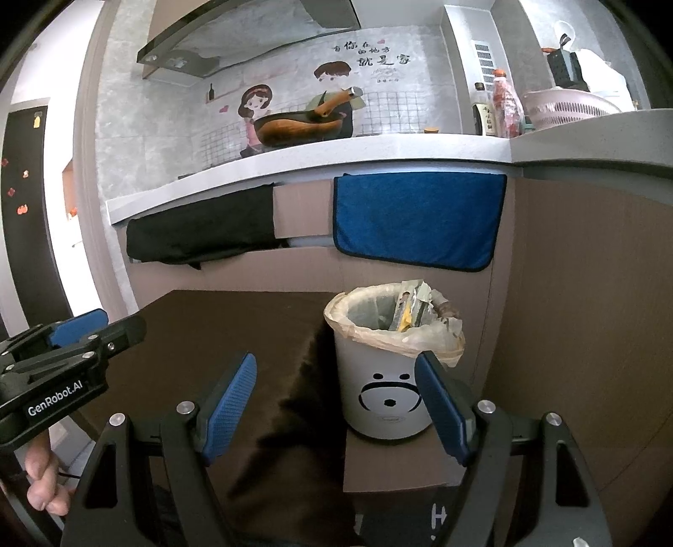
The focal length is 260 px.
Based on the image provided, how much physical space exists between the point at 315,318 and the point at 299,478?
31.9 centimetres

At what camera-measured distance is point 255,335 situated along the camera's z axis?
477 mm

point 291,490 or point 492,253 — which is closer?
point 291,490

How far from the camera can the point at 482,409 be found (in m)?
0.071

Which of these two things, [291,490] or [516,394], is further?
[516,394]

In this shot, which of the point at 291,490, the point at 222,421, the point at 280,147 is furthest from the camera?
the point at 280,147

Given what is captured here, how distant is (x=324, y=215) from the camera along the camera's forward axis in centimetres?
57.8

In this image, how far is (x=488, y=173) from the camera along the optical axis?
44.5 cm

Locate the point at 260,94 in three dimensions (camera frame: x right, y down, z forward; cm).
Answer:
(-37.1, -93.5, 98.0)

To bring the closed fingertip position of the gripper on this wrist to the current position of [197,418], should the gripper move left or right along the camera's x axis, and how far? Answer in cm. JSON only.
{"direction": "left", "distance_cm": 4.7}

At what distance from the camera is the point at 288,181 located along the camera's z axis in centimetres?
57.5

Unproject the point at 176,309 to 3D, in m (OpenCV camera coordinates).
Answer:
(-0.445, 0.067, 0.621)

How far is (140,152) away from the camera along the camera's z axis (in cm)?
83.8

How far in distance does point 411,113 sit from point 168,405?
3.997 ft

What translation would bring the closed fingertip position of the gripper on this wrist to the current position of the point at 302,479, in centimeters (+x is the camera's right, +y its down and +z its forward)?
(-4.5, 21.6, 13.5)

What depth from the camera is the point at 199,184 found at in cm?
59.2

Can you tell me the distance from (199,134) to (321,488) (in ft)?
5.205

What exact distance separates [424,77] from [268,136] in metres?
0.730

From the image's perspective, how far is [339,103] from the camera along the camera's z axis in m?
0.566

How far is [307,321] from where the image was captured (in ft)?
1.697

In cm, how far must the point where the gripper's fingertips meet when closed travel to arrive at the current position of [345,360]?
33.0

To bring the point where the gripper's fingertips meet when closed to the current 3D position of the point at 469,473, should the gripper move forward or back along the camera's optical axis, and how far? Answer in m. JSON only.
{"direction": "back", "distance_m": 0.081}

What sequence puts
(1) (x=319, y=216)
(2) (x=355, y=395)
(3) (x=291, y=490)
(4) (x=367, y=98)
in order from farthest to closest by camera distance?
(4) (x=367, y=98) > (1) (x=319, y=216) > (2) (x=355, y=395) > (3) (x=291, y=490)

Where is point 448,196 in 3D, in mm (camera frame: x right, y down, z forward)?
(238, -187, 486)

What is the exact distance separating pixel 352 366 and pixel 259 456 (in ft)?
0.769

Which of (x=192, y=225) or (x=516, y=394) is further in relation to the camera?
(x=192, y=225)

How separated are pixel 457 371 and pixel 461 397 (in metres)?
0.682
